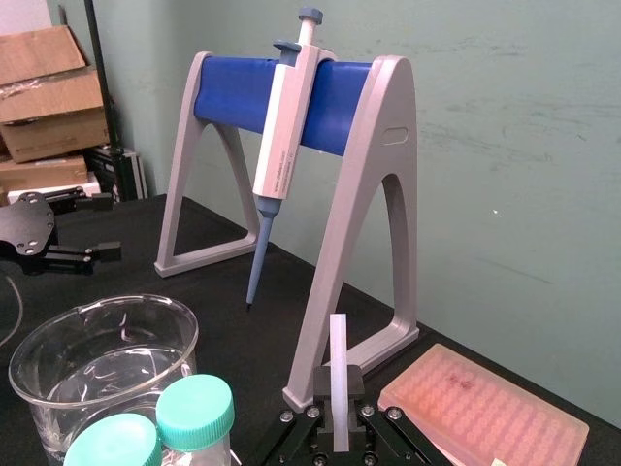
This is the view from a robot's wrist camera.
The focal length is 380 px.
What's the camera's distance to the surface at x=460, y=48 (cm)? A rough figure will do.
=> 59 cm
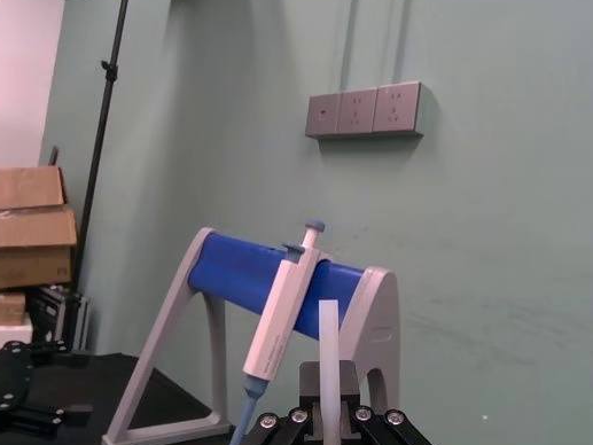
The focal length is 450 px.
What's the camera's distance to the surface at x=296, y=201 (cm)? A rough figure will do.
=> 99 cm
